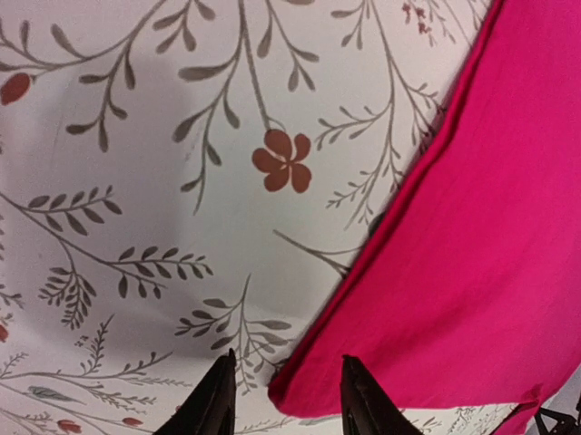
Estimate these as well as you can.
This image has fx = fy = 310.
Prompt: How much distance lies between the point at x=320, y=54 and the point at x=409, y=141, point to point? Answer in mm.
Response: 42

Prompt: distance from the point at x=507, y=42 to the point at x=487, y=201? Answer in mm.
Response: 71

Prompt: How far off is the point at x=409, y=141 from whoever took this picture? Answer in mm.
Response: 97

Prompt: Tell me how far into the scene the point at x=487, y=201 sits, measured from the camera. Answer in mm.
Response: 115

